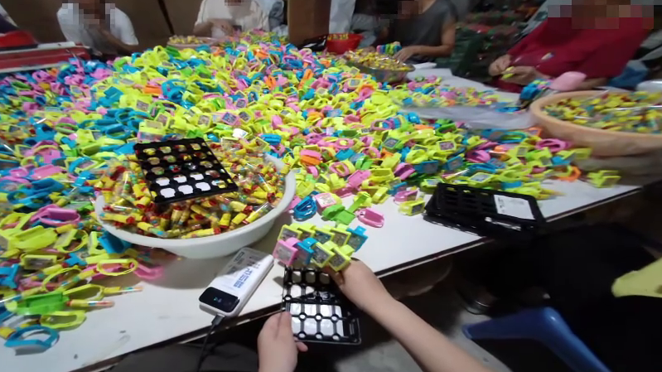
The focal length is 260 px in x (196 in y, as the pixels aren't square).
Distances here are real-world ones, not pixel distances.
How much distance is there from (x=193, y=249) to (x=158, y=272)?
78 millimetres

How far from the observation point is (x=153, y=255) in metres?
0.403

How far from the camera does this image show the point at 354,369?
0.762 m

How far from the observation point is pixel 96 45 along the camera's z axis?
1668 millimetres

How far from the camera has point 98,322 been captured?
0.310 meters

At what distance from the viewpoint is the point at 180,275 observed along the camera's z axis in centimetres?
39.6

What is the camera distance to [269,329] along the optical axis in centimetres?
33.3

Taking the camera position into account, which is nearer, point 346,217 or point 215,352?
point 215,352

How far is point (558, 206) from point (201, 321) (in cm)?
85.6

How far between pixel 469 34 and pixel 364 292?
12.252ft

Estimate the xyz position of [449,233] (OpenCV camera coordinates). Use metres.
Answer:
(0.244, 0.139, 0.596)

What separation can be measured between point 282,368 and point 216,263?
24.4cm

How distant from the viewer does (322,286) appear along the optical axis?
1.396 feet

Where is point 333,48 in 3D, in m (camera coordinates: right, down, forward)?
(-0.010, -1.279, 2.054)

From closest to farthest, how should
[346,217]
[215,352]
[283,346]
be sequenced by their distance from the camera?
[283,346]
[215,352]
[346,217]

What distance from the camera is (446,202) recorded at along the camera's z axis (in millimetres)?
600

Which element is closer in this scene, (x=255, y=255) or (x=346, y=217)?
(x=255, y=255)

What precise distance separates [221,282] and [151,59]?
101.1 centimetres

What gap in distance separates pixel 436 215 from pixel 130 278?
0.641 metres

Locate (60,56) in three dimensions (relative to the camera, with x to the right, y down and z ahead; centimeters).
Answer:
(-105.8, -68.5, 91.9)

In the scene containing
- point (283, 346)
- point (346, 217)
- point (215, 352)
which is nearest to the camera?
point (283, 346)

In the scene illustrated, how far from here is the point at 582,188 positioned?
2.660 feet

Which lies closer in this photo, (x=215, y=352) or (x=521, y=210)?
(x=215, y=352)
